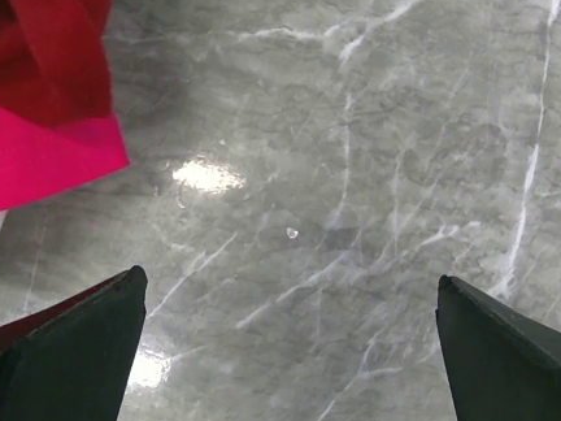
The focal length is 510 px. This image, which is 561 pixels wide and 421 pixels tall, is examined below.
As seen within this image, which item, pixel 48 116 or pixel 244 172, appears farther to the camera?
pixel 244 172

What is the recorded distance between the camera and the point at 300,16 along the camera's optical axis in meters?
0.313

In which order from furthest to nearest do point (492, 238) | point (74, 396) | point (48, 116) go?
1. point (492, 238)
2. point (48, 116)
3. point (74, 396)

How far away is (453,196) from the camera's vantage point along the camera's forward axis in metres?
0.324

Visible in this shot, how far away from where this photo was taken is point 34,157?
19.4 cm

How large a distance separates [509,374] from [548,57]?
30.3cm

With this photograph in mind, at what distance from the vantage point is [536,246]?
0.330 metres

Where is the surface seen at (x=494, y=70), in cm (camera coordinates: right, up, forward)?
(13.9, 9.1, 32.5)

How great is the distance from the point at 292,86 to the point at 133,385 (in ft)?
0.672

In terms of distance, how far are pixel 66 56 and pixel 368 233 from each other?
0.206m

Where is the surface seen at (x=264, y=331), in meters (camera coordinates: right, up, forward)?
(-0.010, -0.075, 0.314)

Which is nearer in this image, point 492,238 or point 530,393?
point 530,393

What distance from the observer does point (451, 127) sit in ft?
1.060

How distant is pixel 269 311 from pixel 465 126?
0.565ft

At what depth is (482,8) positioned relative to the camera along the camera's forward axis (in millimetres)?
324

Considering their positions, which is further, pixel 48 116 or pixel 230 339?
pixel 230 339

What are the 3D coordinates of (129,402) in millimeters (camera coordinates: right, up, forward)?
(-91, -115, 306)

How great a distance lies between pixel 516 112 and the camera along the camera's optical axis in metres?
0.327

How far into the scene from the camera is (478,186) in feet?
1.068

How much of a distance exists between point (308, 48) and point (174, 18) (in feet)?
0.266

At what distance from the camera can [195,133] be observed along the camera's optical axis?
309 millimetres

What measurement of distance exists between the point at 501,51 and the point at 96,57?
0.261m

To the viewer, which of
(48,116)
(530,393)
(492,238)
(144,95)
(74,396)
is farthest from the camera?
(492,238)
